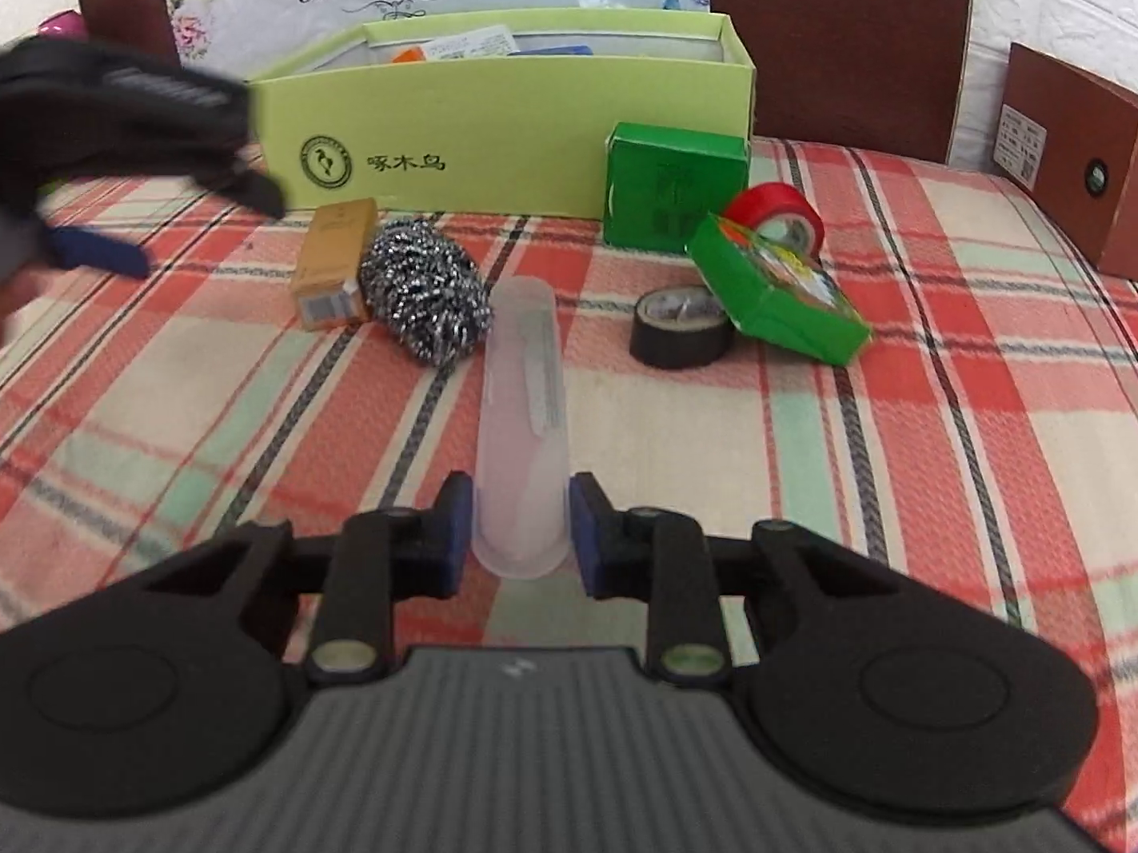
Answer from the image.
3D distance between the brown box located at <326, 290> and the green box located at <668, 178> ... 16 cm
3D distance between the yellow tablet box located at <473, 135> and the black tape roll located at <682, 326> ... 15 cm
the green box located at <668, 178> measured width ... 6 cm
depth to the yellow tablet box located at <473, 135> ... 29 cm
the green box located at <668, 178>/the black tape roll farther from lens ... the green box
